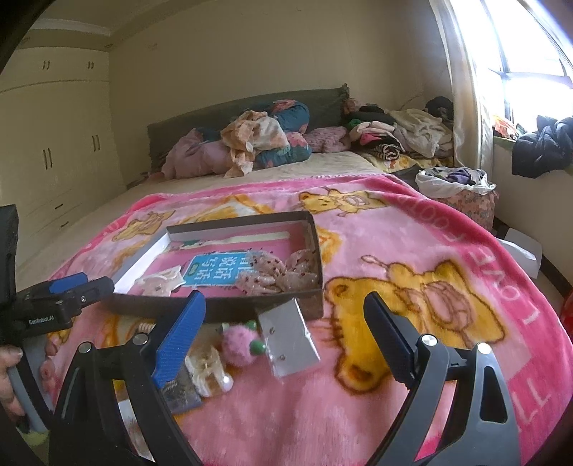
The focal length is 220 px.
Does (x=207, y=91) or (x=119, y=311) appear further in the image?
(x=207, y=91)

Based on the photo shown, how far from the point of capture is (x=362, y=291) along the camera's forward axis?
0.794ft

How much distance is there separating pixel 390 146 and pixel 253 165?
98.1 cm

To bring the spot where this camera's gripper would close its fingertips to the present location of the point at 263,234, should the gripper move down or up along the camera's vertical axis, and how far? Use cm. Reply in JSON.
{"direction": "up", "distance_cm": 3.9}

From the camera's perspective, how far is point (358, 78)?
1.75 metres

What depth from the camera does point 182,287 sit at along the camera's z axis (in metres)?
0.29

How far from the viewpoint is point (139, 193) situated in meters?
1.32

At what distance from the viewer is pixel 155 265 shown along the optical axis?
0.35 m

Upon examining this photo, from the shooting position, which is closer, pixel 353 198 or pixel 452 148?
pixel 353 198

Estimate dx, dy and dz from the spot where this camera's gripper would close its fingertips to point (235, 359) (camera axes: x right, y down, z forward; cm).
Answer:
(-4.3, 7.0, 3.5)

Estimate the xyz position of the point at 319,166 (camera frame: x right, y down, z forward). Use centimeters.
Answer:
(18.0, -34.8, 107.0)

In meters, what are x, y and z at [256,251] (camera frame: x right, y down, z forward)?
(-0.036, 0.021, 0.287)

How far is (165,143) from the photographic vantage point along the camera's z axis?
6.498 ft

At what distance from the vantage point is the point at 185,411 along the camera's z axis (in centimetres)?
13.0

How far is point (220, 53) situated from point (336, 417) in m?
2.73

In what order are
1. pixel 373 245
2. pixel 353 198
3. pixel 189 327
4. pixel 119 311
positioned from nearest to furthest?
pixel 189 327 → pixel 119 311 → pixel 373 245 → pixel 353 198

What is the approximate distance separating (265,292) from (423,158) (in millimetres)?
1655

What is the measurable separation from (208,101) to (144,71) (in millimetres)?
1100

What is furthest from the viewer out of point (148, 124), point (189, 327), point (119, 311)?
point (148, 124)

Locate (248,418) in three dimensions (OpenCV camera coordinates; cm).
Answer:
(-2.9, 14.6, 12.9)

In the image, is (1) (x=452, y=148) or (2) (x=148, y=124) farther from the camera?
(2) (x=148, y=124)

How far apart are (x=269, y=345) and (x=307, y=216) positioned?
0.859 feet

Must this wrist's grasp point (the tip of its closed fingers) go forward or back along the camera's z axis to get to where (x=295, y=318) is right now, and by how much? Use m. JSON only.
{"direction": "forward", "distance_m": 0.057}

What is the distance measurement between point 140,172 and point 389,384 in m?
3.07

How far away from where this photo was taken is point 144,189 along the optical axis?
4.609 feet

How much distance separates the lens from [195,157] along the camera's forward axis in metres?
1.32

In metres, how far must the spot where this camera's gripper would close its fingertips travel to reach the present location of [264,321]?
0.08
